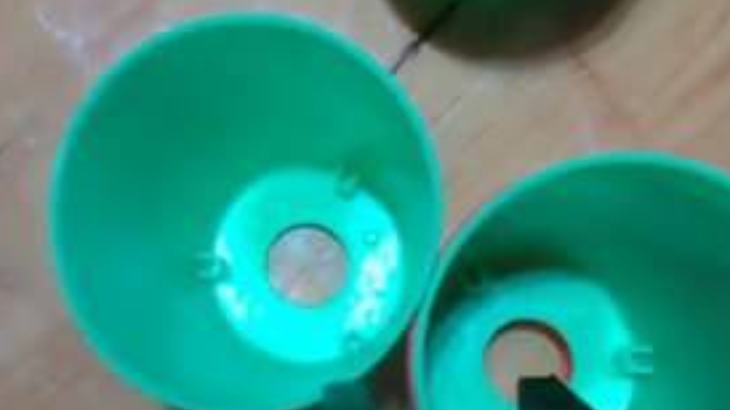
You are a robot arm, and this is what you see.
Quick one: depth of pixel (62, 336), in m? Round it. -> ~0.31 meters.
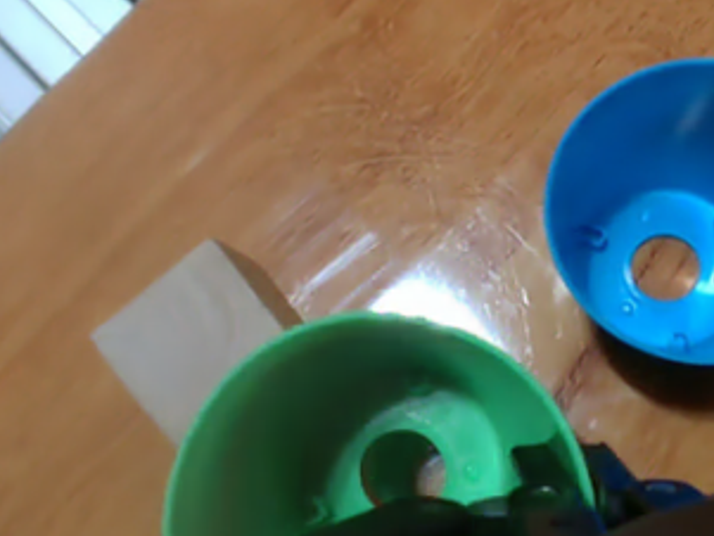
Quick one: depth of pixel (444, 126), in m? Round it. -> ~0.37 meters.
